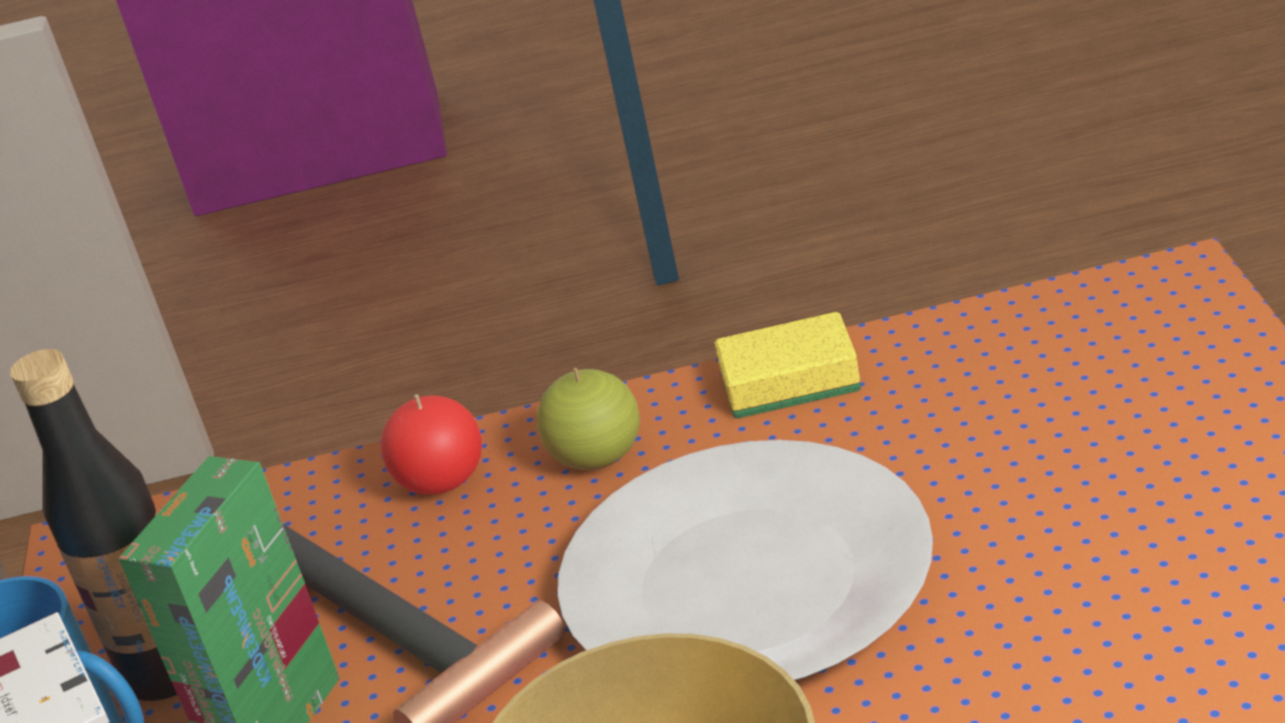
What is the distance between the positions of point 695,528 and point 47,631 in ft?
1.334

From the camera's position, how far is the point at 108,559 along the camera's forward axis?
3.829 ft

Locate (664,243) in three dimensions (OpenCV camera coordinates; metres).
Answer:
(0.034, -0.180, 3.097)

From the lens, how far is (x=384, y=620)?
1219 mm

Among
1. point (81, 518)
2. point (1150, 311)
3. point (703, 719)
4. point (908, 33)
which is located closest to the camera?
point (703, 719)

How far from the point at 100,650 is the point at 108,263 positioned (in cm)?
155.1

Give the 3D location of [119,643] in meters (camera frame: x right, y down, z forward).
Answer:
(-0.311, 0.168, 1.204)

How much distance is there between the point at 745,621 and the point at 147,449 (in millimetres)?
1901

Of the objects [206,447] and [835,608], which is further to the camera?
[206,447]

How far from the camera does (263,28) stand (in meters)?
3.444

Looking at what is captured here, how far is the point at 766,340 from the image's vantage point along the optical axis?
136.9cm

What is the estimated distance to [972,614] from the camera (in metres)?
1.158

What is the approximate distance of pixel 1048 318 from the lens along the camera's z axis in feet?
4.532

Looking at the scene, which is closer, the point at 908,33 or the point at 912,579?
the point at 912,579

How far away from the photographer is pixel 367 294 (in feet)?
10.772

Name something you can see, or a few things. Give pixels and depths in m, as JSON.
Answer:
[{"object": "hammer", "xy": [430, 637], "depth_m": 1.192}, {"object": "box", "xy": [230, 602], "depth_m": 1.108}]

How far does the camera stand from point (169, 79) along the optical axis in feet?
11.377

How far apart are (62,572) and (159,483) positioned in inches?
64.24
